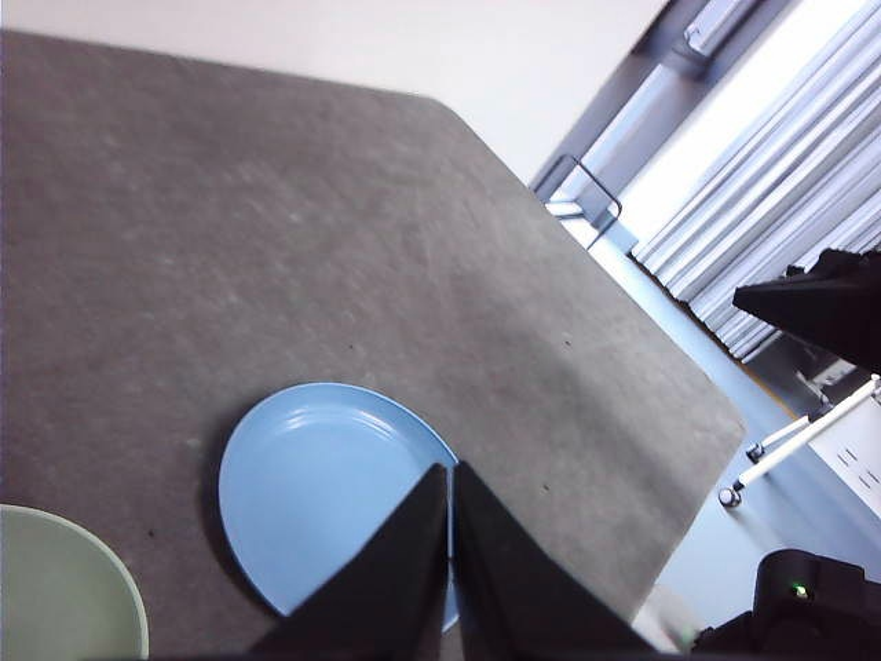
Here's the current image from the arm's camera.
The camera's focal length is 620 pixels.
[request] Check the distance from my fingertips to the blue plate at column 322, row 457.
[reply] roughly 36.1 cm
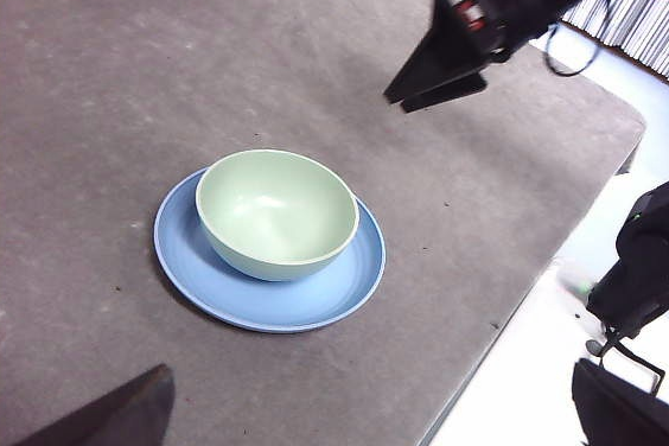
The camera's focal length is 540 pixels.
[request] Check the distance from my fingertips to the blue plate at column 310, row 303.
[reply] roughly 34.4 cm
